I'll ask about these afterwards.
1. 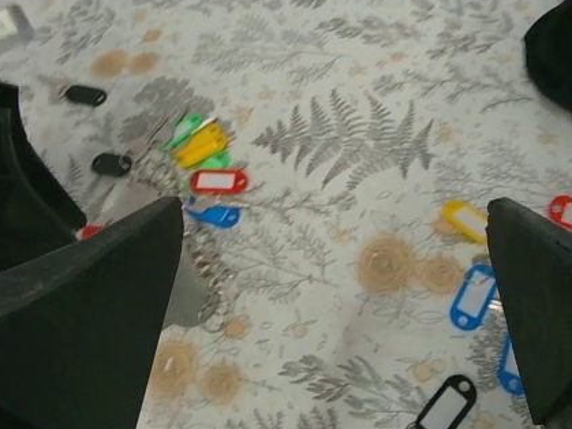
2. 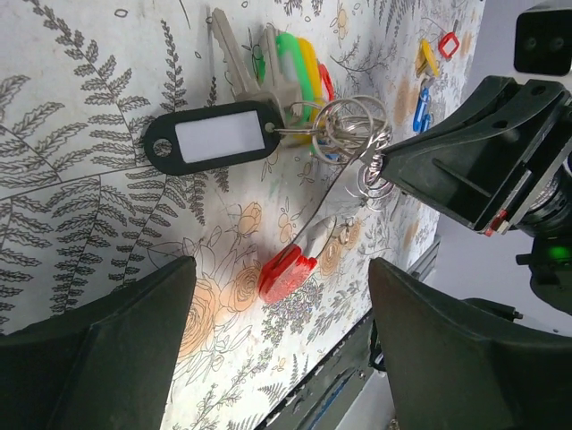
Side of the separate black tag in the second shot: left.
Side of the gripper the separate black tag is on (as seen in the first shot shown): right
